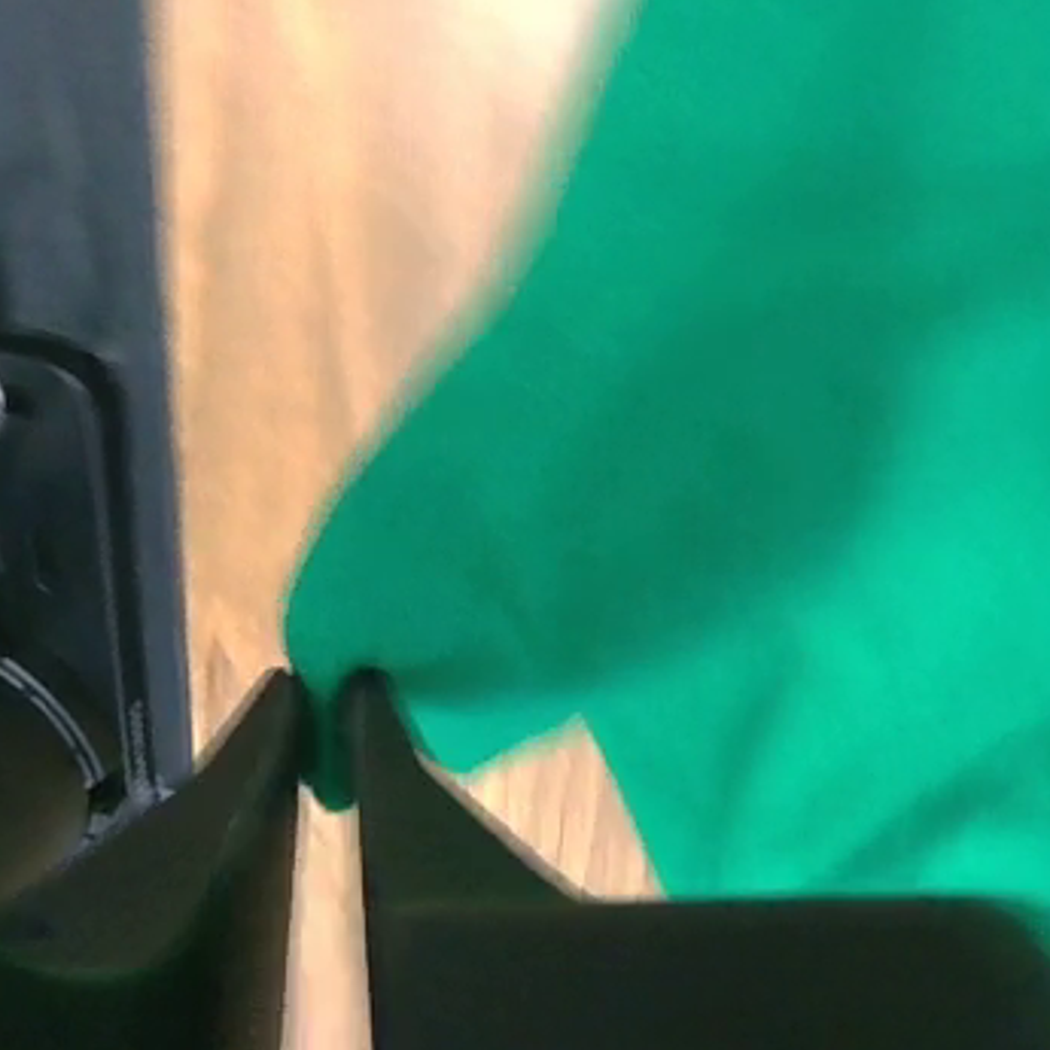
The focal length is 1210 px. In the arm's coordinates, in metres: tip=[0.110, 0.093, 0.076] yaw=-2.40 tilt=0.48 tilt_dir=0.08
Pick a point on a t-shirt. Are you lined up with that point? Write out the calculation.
T-shirt: pixel (911, 348)
Going straight down, the gripper lands at: (472, 474)
Error right in the picture ≈ 0.059 m
Error up in the picture ≈ 0.032 m
Picture right, in the arm's axes = (cos(yaw), sin(yaw)) = (cos(-2.40), sin(-2.40)) = (-0.737, -0.675)
Picture up, in the arm's axes = (-sin(yaw), cos(yaw)) = (0.675, -0.737)
Move = error right · picture right + error up · picture up = 0.059 · (-0.737, -0.675) + 0.032 · (0.675, -0.737) = (-0.022, -0.063) m
Target = tip + move = (0.110, 0.093) + (-0.022, -0.063) = (0.088, 0.030) m
Distance to move = √((-0.022)² + (-0.063)²) = 0.067 m
Lined up (within 0.02 m)? 0.067 ≥ 0.02, so no
